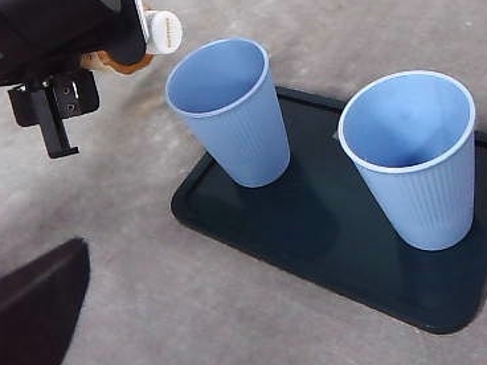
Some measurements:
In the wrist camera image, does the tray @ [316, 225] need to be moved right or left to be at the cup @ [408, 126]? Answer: Right
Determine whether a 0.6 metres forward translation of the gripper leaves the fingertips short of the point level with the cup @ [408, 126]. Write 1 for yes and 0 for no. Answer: 0
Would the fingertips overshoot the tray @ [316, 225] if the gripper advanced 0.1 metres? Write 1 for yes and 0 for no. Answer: 0
